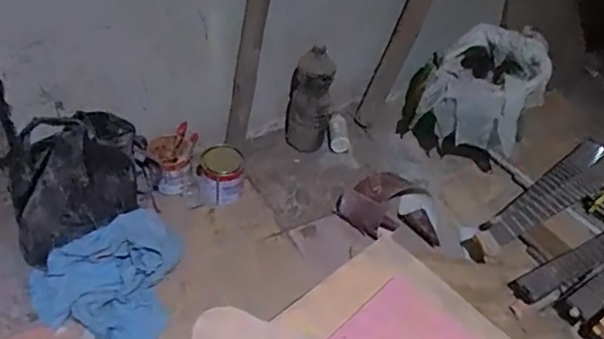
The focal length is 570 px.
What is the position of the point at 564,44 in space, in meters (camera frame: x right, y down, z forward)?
(0.862, -0.411, 1.875)

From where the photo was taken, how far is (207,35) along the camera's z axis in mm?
1361

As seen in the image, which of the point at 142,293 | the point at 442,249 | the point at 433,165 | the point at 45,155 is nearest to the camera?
the point at 45,155

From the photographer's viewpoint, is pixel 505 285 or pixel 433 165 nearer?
pixel 505 285

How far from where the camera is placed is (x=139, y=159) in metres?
1.411

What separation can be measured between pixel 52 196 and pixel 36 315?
244mm

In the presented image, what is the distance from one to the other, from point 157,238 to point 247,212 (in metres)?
0.252

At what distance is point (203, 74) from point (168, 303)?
1.815 feet

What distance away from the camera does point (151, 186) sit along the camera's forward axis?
140.1cm

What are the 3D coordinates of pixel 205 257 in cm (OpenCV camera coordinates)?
(-21.3, 19.4, 125.8)

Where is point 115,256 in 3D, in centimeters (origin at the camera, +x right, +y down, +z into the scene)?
(-37.8, 17.7, 115.6)

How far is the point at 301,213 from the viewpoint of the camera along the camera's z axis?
1.416 meters

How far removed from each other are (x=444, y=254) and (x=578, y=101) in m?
0.919

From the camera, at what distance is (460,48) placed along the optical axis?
147.8 centimetres

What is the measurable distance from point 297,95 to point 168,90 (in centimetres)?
34.0

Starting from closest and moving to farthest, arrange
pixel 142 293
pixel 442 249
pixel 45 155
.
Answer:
pixel 45 155
pixel 142 293
pixel 442 249

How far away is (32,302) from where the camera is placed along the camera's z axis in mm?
1144

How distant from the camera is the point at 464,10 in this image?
5.232ft

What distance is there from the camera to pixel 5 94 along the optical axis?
1144 mm

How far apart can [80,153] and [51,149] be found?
5.4 cm

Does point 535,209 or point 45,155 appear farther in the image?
point 535,209

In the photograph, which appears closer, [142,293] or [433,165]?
[142,293]

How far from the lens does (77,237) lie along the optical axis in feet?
3.824
